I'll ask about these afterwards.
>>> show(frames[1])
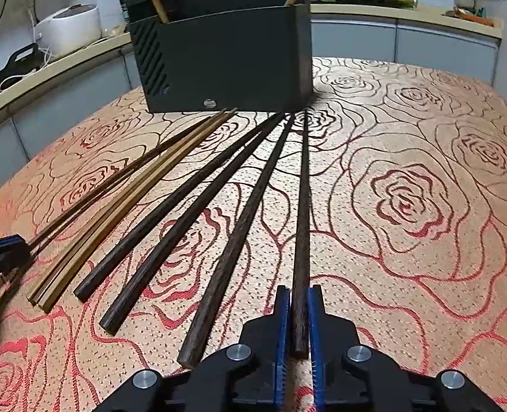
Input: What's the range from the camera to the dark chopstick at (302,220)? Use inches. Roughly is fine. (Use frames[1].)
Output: 7
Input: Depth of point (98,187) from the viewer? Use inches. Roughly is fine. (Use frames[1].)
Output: 9
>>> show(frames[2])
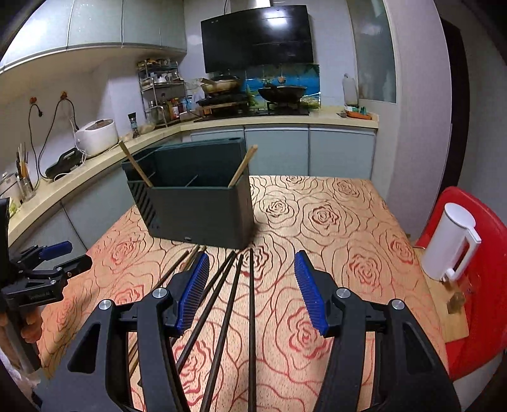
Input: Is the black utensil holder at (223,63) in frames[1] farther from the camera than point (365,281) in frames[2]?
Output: Yes
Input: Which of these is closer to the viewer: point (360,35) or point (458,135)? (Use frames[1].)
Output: point (458,135)
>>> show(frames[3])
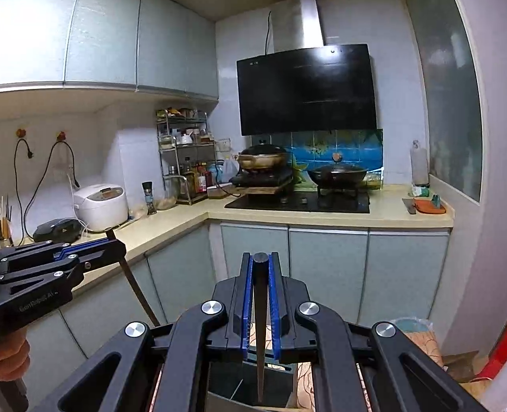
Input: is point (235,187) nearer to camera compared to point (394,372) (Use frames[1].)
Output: No
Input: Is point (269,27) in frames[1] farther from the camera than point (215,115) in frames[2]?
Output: No
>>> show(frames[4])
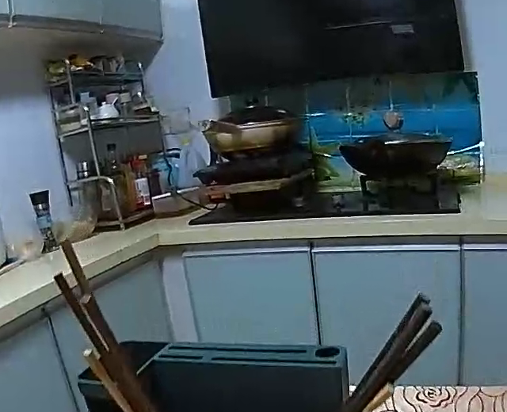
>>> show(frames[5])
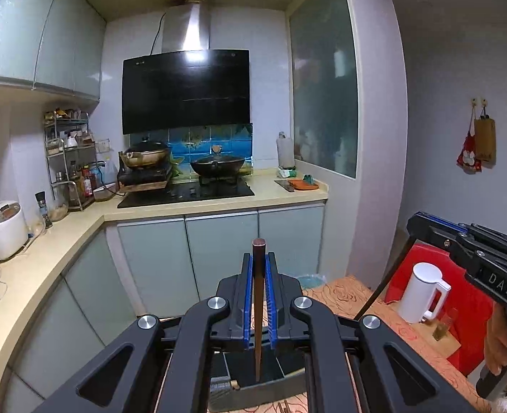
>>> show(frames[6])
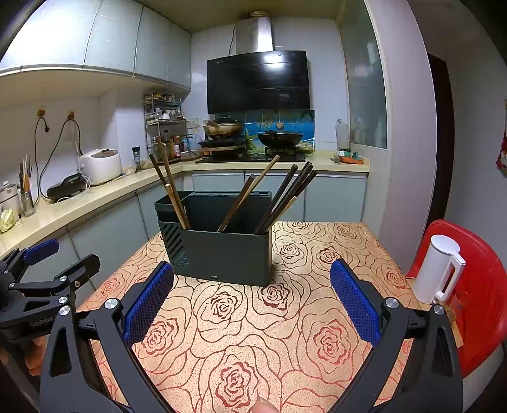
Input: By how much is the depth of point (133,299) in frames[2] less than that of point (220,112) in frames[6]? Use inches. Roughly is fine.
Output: 49
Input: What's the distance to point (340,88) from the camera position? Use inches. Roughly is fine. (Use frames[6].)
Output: 51
